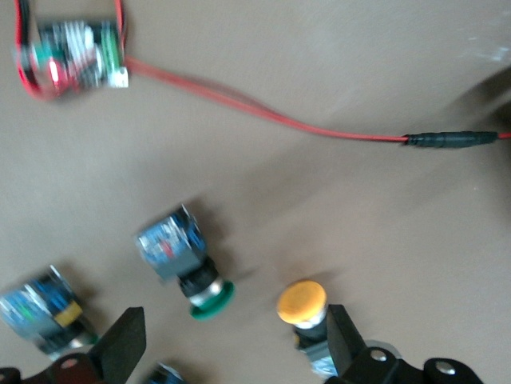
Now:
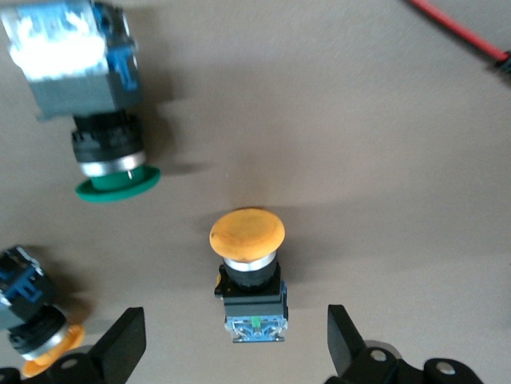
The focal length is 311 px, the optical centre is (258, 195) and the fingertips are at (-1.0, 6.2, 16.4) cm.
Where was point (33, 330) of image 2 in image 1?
out of view
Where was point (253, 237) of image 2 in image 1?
[305, 303]
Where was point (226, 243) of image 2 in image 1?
[289, 313]
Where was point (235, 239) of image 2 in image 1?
[294, 309]
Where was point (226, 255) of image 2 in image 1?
[293, 321]
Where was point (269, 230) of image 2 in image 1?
[313, 294]
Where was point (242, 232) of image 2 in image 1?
[297, 302]
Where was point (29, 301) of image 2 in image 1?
out of view
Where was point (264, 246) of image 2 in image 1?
[314, 306]
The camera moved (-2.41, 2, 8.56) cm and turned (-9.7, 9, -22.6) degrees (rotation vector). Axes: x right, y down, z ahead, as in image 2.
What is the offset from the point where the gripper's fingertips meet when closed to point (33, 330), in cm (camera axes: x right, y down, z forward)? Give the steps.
In image 1: out of view, so can't triangulate
Depth by eye: about 19.3 cm
Right of the camera: about -14.1 cm
Down from the camera: about 8.5 cm
From the fingertips = (right, down, depth) - fingertips = (-14.1, 8.5, 19.3) - (-1.0, 6.2, 16.4) = (-13.1, 2.3, 2.9) cm
Is that point where the fingertips would close? no
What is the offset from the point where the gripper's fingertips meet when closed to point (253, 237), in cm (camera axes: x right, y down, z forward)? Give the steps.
In image 1: (305, 303)
Lens distortion: small
With the camera's turn undone = (305, 303) rotated by (9.7, -9, 22.6) degrees = (223, 248)
Shift in x = 223 - 253 = -30 px
Pixels from centre = 223 - 258 = -35 px
Depth = (focal length * move right - pixels from centre * move ahead) / shift = (311 * (-2.41) - (-35) * 8.56) / (-30) = (-749.51 - (-299.6)) / (-30) = -449.91 / (-30) = 15.0 cm
Right of the camera = (x - centre x) * depth / focal length = (253 - 258) * 15.0 / 311 = -0.2 cm
Down from the camera = (y - centre y) * depth / focal length = (237 - 195) * 15.0 / 311 = 2.0 cm
From the fingertips = (right, down, depth) - fingertips = (-0.2, 2.0, 15.0) - (-1.0, 6.2, 16.4) = (0.8, -4.2, -1.4) cm
Is that point where the fingertips would close? no
